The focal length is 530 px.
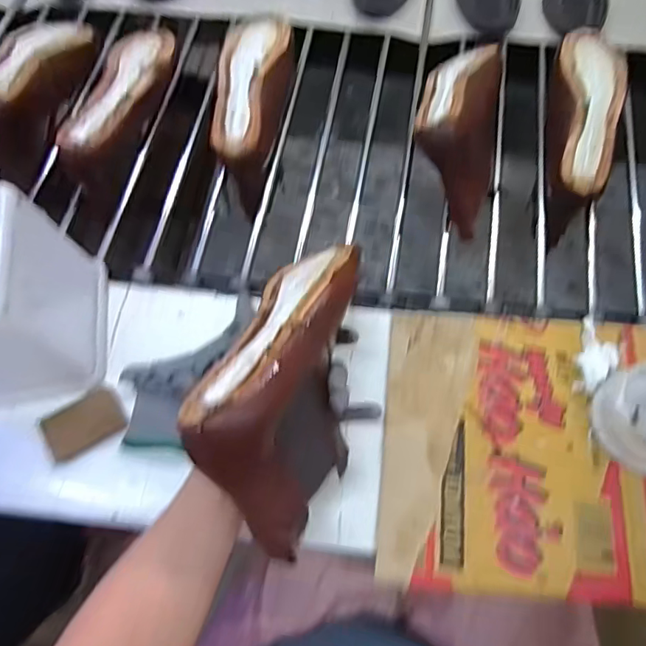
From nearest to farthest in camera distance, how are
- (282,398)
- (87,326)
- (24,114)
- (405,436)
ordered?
(282,398), (405,436), (87,326), (24,114)

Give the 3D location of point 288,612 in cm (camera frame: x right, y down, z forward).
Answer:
(-3.1, 27.9, 52.6)

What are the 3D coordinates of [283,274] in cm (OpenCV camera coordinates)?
(-3.4, -4.4, 48.3)

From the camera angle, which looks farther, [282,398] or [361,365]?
[361,365]

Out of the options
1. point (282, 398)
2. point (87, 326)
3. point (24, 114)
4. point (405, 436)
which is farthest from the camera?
point (24, 114)

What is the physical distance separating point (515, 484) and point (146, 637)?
0.319 meters

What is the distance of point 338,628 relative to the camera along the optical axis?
52.2 centimetres

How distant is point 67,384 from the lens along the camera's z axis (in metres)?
0.548

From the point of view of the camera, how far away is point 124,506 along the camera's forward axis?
1.685ft

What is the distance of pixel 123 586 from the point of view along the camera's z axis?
15.10 inches

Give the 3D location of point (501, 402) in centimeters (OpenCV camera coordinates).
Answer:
(17.7, 7.8, 50.8)

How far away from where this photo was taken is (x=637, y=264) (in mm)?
603

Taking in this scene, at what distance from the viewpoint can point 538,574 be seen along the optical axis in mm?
451

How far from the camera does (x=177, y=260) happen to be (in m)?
0.662

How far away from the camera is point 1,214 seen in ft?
1.489

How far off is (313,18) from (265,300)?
0.570 meters

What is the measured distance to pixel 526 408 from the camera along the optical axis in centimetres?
50.3

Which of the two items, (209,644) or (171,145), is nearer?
(209,644)

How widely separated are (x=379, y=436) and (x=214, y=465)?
0.637 ft

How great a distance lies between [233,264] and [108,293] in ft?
0.460

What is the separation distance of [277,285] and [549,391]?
288 mm

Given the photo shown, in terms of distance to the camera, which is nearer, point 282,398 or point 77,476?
point 282,398

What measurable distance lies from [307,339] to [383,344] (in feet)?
0.545
